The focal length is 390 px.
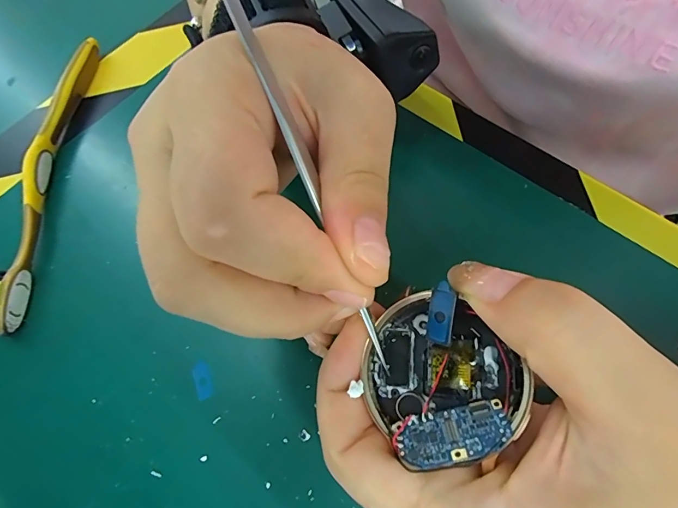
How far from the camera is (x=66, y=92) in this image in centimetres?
23.0

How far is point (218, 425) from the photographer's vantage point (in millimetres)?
166

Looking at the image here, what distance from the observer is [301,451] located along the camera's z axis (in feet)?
0.52

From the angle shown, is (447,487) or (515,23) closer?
(447,487)

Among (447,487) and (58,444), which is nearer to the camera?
(447,487)

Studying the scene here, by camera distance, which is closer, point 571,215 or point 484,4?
point 484,4

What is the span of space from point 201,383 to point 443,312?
4.63 inches

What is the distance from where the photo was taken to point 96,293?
194 millimetres

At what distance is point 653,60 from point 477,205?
89 mm

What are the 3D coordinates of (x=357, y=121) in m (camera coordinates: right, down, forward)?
(0.005, -0.036, 0.107)

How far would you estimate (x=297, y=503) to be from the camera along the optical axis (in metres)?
0.15

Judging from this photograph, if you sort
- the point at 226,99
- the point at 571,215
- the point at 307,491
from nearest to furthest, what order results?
the point at 226,99
the point at 307,491
the point at 571,215

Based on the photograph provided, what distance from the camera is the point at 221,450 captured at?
6.40 inches

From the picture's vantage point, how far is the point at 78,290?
19.6 cm

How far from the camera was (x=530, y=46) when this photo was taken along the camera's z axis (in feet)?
0.53

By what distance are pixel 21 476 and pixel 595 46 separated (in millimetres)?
287

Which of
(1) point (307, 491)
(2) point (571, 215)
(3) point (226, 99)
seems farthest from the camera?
(2) point (571, 215)

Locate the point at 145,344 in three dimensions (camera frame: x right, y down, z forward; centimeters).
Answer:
(-8.8, 4.2, 18.2)

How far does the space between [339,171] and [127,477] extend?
0.503 feet

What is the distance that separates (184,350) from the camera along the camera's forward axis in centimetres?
17.9

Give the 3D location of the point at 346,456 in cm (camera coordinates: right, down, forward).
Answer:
(0.2, 5.3, 10.3)

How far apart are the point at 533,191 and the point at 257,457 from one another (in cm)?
17.8

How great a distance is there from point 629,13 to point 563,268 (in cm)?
10.3
